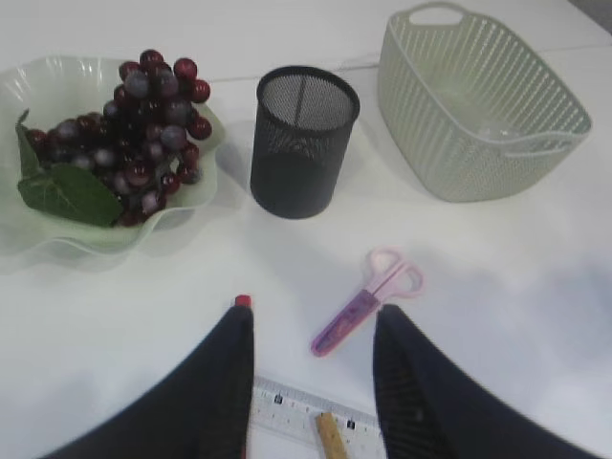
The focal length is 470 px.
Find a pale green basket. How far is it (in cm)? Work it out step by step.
Position in the image: (478, 115)
Edge pixels: (400, 153), (528, 45)
Apparent size = √((528 - 400)² + (153 - 45)²) = 167 px
Actual size ≈ 18.2 cm
Depth = focal length · actual size / apparent size = 470 · 18.2 / 167 = 51.2 cm
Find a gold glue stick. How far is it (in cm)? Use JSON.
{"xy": [332, 435], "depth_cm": 30.3}
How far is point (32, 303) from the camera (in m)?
0.335
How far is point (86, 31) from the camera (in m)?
0.550
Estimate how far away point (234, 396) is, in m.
0.094
